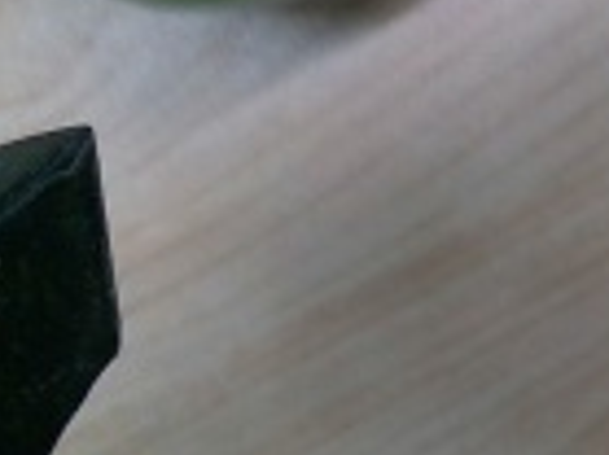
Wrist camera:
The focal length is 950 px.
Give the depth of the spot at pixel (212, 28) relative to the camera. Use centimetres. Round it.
about 14 cm

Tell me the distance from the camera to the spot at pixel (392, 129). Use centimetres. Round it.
about 14 cm

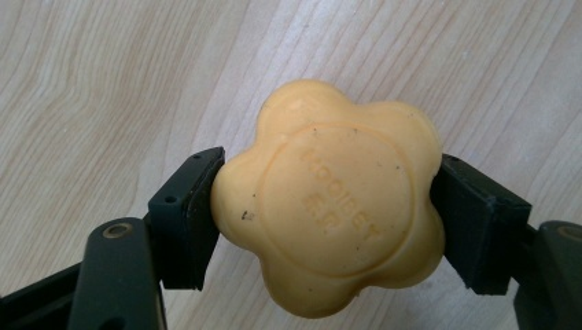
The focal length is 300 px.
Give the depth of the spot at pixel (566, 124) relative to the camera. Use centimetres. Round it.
about 11 cm

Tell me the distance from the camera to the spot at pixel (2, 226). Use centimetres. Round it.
about 14 cm

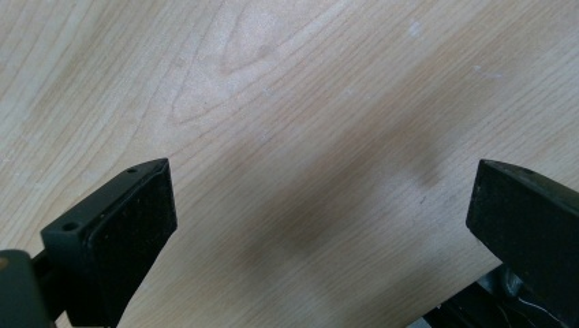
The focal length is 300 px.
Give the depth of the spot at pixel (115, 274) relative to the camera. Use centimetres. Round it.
about 6 cm

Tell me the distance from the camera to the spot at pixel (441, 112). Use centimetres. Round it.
about 10 cm

